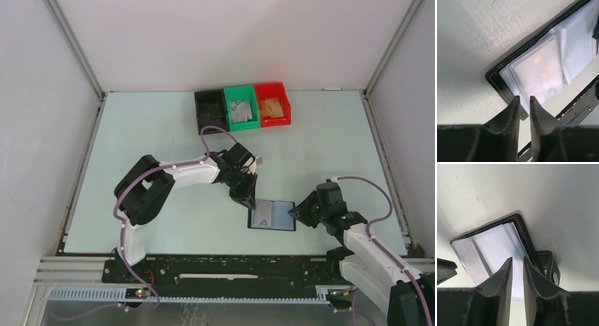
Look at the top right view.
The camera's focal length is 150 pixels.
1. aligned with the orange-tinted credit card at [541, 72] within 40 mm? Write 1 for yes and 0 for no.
1
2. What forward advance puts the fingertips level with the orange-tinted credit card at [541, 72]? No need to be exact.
About 3 cm, forward only.
